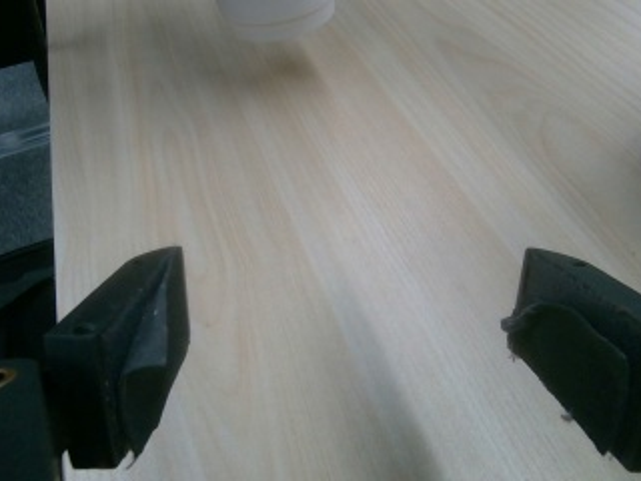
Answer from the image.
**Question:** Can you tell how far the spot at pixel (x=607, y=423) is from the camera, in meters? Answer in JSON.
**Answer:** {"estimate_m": 0.072}

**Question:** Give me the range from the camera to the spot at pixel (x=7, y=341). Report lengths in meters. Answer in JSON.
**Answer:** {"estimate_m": 0.279}

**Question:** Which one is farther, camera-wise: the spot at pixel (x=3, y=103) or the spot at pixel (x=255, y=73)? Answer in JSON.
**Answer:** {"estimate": "spot at pixel (x=3, y=103)"}

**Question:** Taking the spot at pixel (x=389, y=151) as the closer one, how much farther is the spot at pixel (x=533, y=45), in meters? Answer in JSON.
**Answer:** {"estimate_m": 0.044}

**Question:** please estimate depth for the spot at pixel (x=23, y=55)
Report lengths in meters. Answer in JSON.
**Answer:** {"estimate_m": 1.231}

